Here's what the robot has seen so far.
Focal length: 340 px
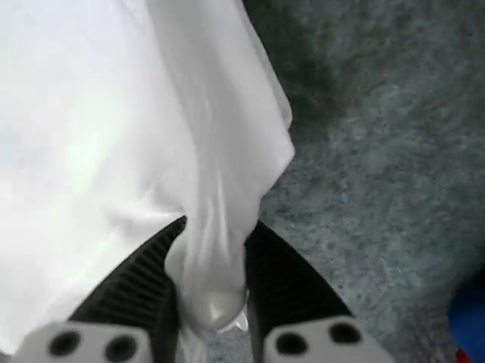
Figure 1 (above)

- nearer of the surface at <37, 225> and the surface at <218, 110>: the surface at <218, 110>
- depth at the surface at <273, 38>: 11 cm
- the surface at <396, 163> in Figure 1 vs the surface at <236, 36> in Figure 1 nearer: the surface at <236, 36> in Figure 1
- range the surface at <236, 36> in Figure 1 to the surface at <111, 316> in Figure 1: 8 cm
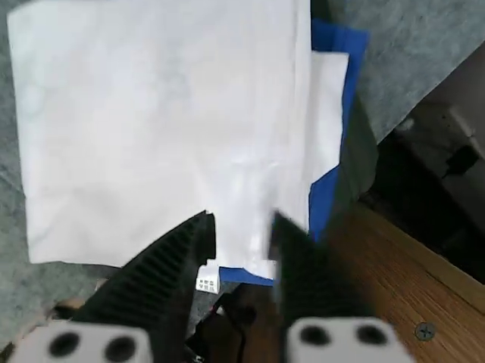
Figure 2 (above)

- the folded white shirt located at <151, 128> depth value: 21 cm
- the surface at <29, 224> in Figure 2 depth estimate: 23 cm
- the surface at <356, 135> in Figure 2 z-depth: 21 cm
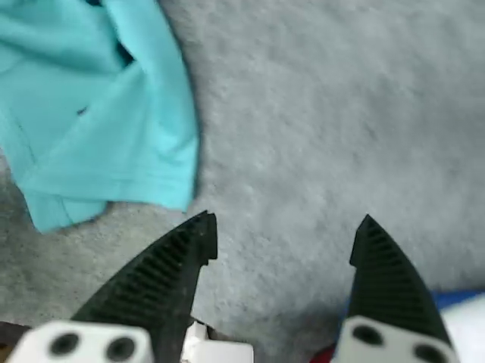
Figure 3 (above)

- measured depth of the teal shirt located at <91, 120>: 20 cm
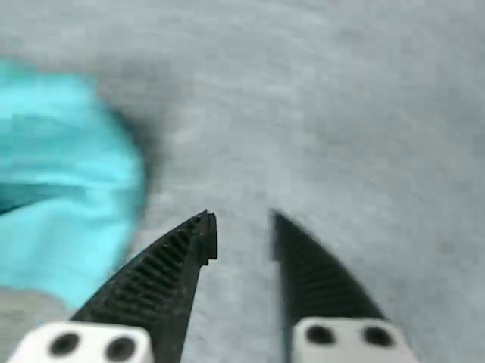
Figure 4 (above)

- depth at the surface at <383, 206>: 20 cm
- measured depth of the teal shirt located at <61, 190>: 20 cm
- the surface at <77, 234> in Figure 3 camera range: 23 cm
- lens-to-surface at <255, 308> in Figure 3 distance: 25 cm
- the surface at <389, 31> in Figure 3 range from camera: 18 cm
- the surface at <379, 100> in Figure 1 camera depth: 12 cm
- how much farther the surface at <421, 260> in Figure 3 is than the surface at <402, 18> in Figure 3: 5 cm
